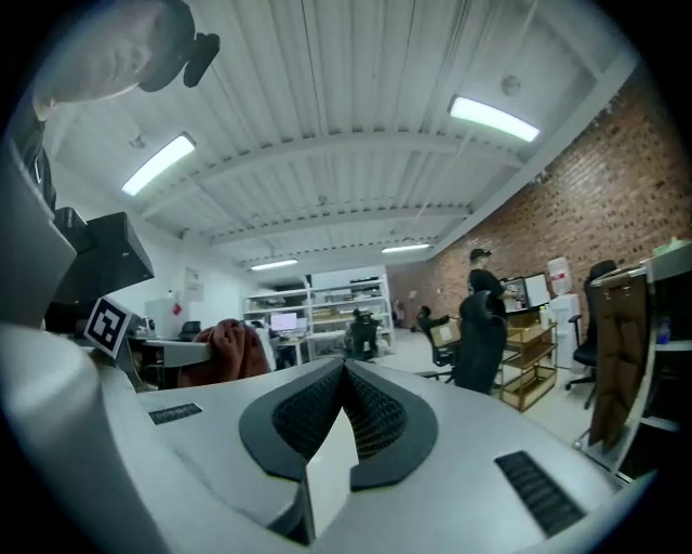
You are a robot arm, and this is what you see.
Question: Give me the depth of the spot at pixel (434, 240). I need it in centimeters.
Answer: approximately 593.5 centimeters

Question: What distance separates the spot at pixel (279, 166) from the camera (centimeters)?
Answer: approximately 254.8 centimeters

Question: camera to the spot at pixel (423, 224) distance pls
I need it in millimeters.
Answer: approximately 4924 millimeters

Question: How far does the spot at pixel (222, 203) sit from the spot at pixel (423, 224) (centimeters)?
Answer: approximately 579.9 centimeters

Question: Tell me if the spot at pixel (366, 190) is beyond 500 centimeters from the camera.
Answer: nope

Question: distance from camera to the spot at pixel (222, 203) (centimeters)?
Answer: approximately 307.7 centimeters

